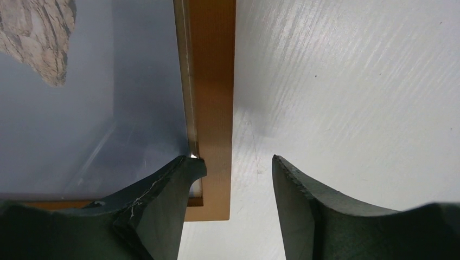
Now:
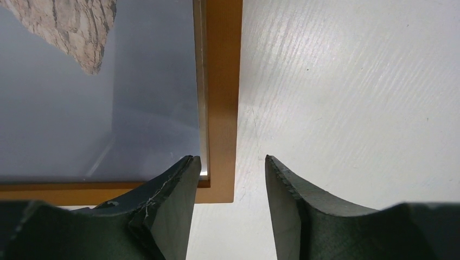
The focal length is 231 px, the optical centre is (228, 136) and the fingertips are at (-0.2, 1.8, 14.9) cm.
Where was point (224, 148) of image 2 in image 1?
[217, 167]
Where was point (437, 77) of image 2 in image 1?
out of view
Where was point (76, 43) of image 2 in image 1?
[31, 49]
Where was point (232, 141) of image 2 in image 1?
[227, 160]
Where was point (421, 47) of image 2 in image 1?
[454, 49]
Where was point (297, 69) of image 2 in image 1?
[303, 76]
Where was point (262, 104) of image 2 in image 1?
[261, 115]
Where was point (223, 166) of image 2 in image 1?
[217, 183]
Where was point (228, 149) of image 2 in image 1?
[221, 168]
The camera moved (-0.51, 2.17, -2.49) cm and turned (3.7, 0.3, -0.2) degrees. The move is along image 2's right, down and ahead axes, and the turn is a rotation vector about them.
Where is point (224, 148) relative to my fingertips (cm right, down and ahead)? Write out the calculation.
Match in image 1: (217, 167)
Lens distortion: small
With the camera's turn undone = (217, 167) rotated by (-3.7, -0.3, 0.2) degrees = (216, 182)
Disparity in y = 182 − 148 = 34 px
Pixels from centre = 182 − 136 = 46 px
Depth = (focal length × move down − pixels from centre × move ahead) / disparity = (231 × 2.17 − 46 × (-2.49)) / 34 = (501.27 − (-114.54)) / 34 = 615.81 / 34 = 18.1 cm
Right of the camera = (x − centre x) × depth / focal length = (224 − 228) × 18.1 / 231 = -0.3 cm
Down from the camera = (y − centre y) × depth / focal length = (148 − 136) × 18.1 / 231 = 0.9 cm
Offset = (right, down, depth) − fingertips = (-0.3, 0.9, 18.1) − (-0.2, 1.8, 14.9) = (-0.1, -0.9, 3.2) cm
Between the fingers? no
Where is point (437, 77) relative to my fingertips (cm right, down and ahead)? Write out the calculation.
Match in image 1: out of view, so can't triangulate
Depth ≈ 17.5 cm
Right of the camera ≈ 16.6 cm
Down from the camera ≈ -4.8 cm
Offset = (right, down, depth) − fingertips = (16.6, -4.8, 17.5) − (-0.2, 1.8, 14.9) = (16.8, -6.6, 2.6) cm
Between the fingers? no
